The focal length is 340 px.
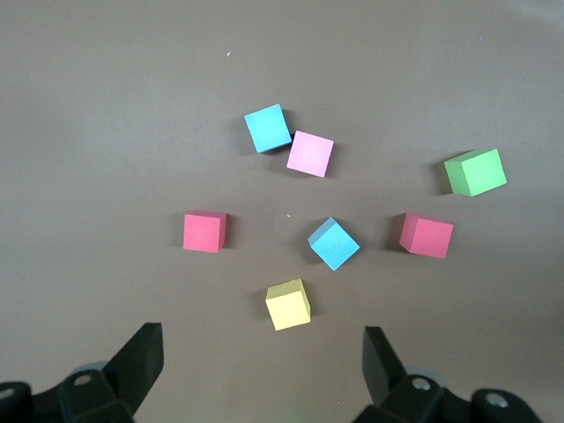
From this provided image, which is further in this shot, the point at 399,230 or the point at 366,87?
the point at 399,230

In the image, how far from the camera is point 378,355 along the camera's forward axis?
0.125 metres

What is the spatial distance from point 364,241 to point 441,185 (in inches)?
6.62

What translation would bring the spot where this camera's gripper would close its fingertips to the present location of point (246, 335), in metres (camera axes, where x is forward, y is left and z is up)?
(0.492, 0.064, -0.169)

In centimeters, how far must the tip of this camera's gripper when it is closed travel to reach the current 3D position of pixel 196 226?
42.2

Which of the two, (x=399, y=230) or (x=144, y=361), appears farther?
(x=399, y=230)

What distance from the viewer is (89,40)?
0.573 meters

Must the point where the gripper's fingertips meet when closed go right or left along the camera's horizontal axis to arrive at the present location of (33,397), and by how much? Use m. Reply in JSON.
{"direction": "left", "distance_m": 0.067}

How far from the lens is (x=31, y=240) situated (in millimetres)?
629

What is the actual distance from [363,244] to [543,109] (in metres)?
0.387

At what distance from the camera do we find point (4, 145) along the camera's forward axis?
0.602 metres

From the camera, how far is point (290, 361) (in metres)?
0.664

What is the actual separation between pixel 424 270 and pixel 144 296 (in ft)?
1.730

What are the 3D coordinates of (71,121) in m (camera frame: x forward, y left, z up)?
(0.594, 0.374, 0.165)

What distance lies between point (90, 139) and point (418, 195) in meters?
0.592

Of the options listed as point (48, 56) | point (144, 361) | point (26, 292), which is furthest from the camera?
point (26, 292)

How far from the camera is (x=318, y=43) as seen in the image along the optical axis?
0.572m

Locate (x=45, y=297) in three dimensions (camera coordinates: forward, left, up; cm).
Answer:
(64.7, 45.7, -15.7)

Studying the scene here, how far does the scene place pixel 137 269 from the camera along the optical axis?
636 millimetres

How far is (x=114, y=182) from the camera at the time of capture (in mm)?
611

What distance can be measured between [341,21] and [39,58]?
517 millimetres

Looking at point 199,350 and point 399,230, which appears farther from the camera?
point 199,350

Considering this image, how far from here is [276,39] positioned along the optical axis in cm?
57.1

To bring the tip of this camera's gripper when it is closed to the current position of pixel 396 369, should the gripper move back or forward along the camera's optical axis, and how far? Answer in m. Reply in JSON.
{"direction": "back", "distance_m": 0.048}

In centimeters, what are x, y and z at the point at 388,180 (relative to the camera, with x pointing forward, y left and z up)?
(60.8, -18.4, 6.2)

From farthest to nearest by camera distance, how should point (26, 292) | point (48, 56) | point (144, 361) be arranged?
point (26, 292), point (48, 56), point (144, 361)

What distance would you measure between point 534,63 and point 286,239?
520mm
